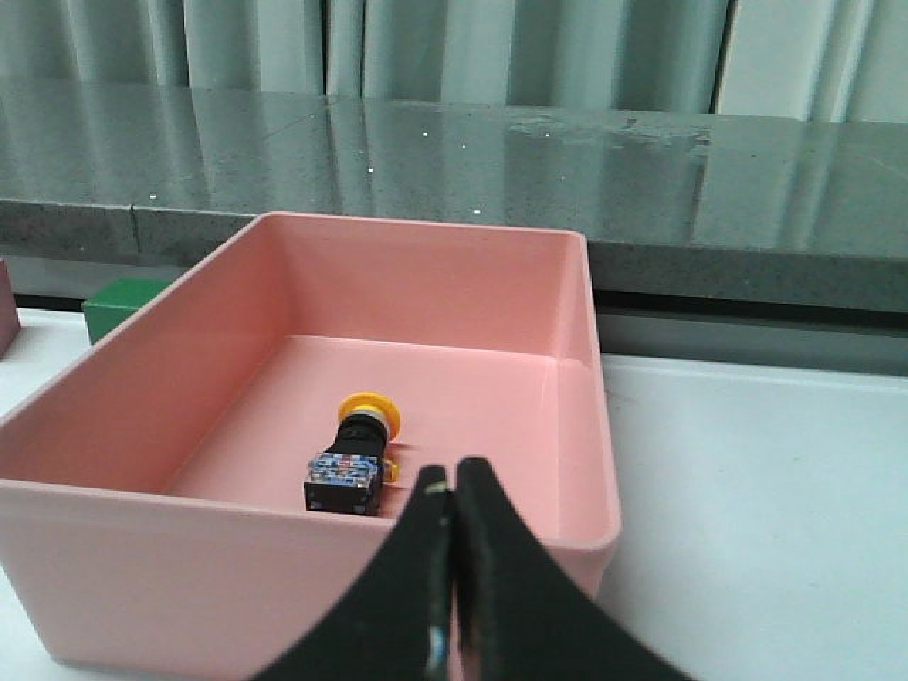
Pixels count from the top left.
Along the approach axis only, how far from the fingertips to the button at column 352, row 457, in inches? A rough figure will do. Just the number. 8
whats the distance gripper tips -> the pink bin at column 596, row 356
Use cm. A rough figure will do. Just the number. 22
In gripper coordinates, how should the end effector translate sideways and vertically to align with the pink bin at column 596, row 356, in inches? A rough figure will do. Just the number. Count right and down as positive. 3, 2
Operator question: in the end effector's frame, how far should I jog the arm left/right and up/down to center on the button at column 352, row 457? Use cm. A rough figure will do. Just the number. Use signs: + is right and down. -5, 12
